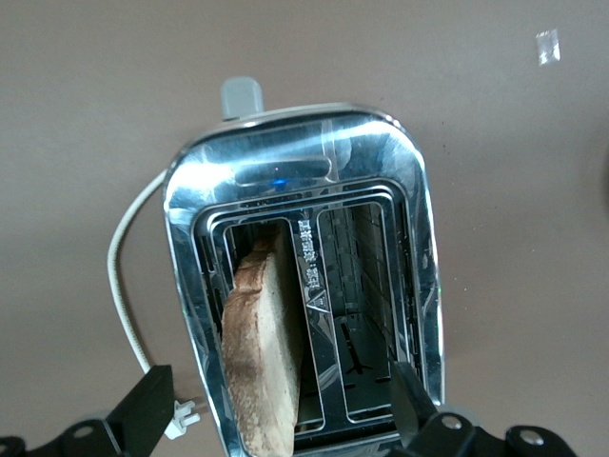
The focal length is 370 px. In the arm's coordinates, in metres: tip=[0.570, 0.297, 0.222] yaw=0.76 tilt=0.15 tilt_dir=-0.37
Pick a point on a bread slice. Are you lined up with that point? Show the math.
Bread slice: at (263, 307)
Spot straight below the gripper: (284, 320)
Offset right in the image ~ -0.010 m
Offset up in the image ~ 0.019 m
Image right, in the arm's axes = (cos(yaw), sin(yaw)) = (cos(0.76), sin(0.76)) = (0.725, 0.689)
Image up, in the arm's axes = (-sin(yaw), cos(yaw)) = (-0.689, 0.725)
Move = offset right * image right + offset up * image up = -0.010 * (0.725, 0.689) + 0.019 * (-0.689, 0.725) = (-0.020, 0.007) m
Target = tip + move = (0.570, 0.297) + (-0.020, 0.007) = (0.550, 0.304) m
Distance to move = sqrt((-0.020)**2 + 0.007**2) = 0.021 m
Lined up (within 0.02 m)? 0.021 >= 0.02, so no
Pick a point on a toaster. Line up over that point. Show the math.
Toaster: at (333, 173)
Spot straight below the gripper: (284, 320)
Offset right in the image ~ 0.028 m
Offset up in the image ~ 0.083 m
Image right, in the arm's axes = (cos(yaw), sin(yaw)) = (cos(0.76), sin(0.76)) = (0.725, 0.689)
Image up, in the arm's axes = (-sin(yaw), cos(yaw)) = (-0.689, 0.725)
Move = offset right * image right + offset up * image up = 0.028 * (0.725, 0.689) + 0.083 * (-0.689, 0.725) = (-0.037, 0.079) m
Target = tip + move = (0.570, 0.297) + (-0.037, 0.079) = (0.533, 0.376) m
Distance to move = sqrt((-0.037)**2 + 0.079**2) = 0.087 m
Already lined up (within 0.02 m)? 0.087 >= 0.02, so no
